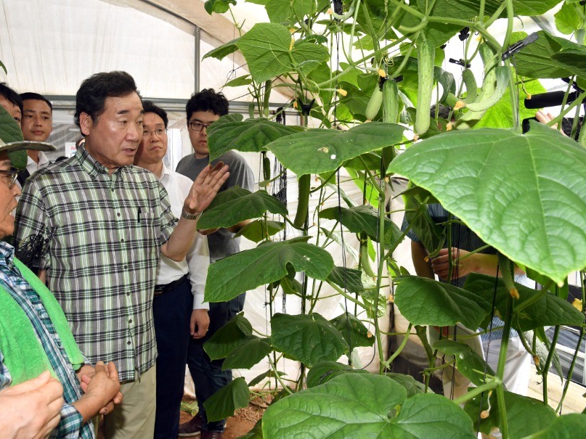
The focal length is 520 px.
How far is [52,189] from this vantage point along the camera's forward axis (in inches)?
66.5

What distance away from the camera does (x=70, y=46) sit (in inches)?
132

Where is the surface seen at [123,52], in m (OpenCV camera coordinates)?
(-1.15, -1.13, 3.46)

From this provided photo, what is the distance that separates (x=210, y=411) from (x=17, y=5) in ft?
9.44

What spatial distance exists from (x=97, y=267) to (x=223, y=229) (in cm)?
104

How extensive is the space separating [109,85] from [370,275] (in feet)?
3.76

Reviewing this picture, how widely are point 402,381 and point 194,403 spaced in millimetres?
2898

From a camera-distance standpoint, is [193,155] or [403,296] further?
[193,155]

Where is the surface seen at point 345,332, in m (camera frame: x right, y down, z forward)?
(0.13, 0.29, 1.34)

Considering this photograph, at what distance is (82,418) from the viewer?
1142mm

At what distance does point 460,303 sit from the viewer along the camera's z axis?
929mm

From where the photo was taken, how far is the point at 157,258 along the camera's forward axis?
1.93m

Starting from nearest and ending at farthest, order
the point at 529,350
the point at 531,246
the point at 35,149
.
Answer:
1. the point at 531,246
2. the point at 529,350
3. the point at 35,149

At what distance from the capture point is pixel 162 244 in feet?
6.73

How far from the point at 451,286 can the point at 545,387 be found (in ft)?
0.87

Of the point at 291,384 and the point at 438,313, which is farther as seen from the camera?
the point at 291,384

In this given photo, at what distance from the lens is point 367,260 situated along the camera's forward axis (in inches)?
57.0

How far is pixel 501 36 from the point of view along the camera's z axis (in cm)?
254

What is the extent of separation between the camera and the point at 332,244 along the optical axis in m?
3.80

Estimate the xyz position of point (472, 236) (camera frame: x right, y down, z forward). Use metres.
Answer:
(0.71, 0.07, 2.06)

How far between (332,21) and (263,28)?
27 cm

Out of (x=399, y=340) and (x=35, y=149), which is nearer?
(x=35, y=149)

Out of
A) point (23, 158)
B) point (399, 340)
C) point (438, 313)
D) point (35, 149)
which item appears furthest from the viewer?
point (399, 340)
